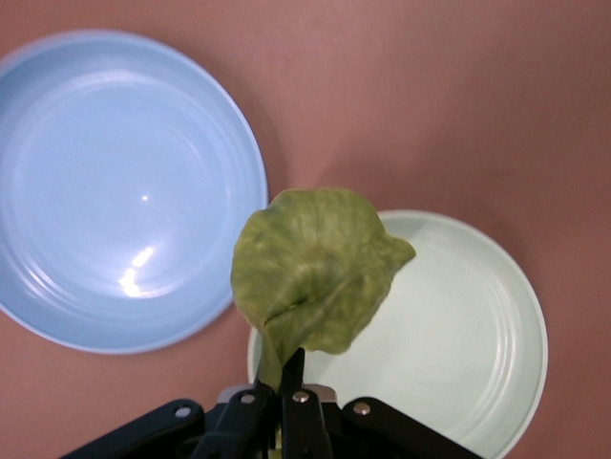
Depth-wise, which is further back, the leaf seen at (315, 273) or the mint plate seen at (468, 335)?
The mint plate.

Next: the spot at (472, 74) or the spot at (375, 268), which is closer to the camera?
The spot at (375, 268).

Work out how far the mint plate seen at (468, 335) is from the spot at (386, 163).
0.134 m.

